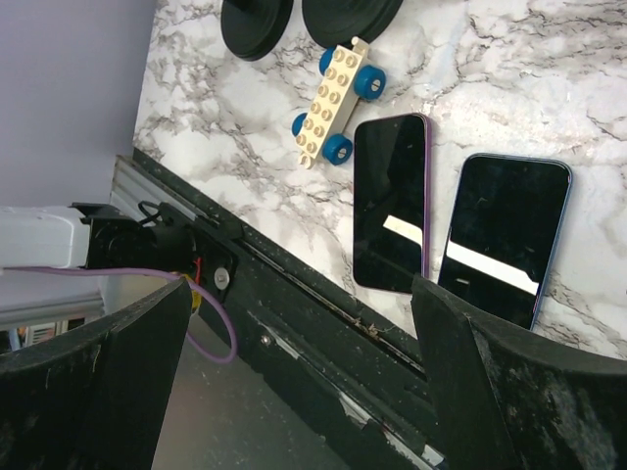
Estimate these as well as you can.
Along the camera's viewing axis, the spot at x=540, y=330 is 0.259 metres out.
As for the spot at x=142, y=199 and the spot at x=445, y=70, the farther away is the spot at x=142, y=199.
The spot at x=576, y=39 sits 0.242 metres from the camera.
